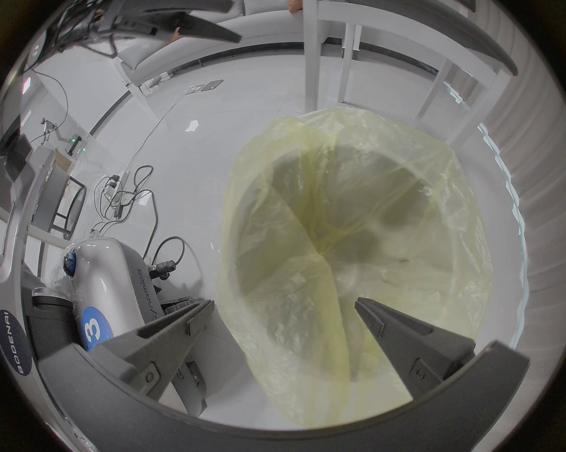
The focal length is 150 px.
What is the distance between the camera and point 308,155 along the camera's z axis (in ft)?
0.480

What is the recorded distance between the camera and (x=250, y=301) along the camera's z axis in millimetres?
113

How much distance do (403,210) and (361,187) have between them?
64mm

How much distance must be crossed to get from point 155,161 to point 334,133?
2.518 feet

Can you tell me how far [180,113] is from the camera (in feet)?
2.164

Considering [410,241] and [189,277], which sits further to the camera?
[189,277]

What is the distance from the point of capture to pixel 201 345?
0.300 m

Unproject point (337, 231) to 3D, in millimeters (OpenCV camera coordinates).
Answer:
(88, 7, 236)

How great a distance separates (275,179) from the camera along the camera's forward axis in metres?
0.147

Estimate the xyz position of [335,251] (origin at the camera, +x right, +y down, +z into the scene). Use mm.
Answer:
(111, 51, 305)

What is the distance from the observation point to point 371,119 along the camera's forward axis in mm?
131

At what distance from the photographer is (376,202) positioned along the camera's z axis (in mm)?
174

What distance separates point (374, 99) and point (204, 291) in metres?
1.037

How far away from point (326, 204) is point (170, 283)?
1.460ft

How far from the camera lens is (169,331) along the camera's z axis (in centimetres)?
4.6

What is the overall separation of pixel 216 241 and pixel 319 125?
13.64 inches

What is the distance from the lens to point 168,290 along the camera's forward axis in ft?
1.144

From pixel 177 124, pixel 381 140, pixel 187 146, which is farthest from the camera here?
pixel 177 124

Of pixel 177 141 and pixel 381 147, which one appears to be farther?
pixel 177 141

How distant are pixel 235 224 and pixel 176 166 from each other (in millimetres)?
574

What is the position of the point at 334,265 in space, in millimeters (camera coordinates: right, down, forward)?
(109, 80, 304)

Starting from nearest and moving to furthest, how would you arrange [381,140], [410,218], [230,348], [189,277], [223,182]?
[381,140]
[410,218]
[230,348]
[189,277]
[223,182]

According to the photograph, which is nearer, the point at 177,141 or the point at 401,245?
the point at 401,245
